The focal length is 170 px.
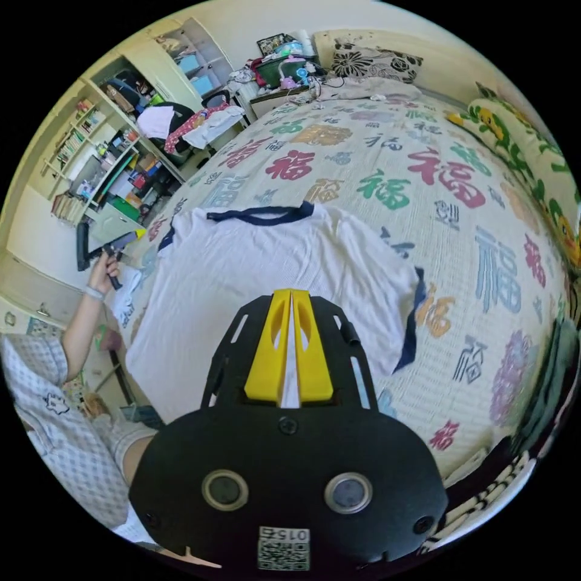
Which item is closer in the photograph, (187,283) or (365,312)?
(365,312)

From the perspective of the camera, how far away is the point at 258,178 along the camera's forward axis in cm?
41.1

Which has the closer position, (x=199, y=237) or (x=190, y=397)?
(x=190, y=397)

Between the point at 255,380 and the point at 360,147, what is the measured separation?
1.829 feet

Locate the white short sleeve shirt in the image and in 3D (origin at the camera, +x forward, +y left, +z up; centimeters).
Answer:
(265,272), at (30.4, 4.6, 4.1)

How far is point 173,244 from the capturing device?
17.55 inches

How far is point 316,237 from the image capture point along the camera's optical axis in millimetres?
293

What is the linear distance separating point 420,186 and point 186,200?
74.6 centimetres

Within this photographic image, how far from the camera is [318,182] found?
1.114 feet

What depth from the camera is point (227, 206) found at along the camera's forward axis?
41.1cm

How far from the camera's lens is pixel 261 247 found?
32.6 cm

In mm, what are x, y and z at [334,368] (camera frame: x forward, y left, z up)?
(67, -18, -31)

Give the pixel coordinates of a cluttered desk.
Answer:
(284, 73)

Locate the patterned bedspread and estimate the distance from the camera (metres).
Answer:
(423,182), 0.257 metres

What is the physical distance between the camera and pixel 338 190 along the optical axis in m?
0.313

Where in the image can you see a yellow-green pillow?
[514, 138]

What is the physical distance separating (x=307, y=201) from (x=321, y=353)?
34.4cm

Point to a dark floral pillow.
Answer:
(374, 61)

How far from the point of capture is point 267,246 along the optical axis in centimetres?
32.1

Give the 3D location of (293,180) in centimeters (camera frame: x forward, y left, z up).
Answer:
(36.7, -0.6, 28.6)

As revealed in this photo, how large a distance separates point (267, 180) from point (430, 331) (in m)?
0.494

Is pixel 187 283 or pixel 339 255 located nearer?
pixel 339 255
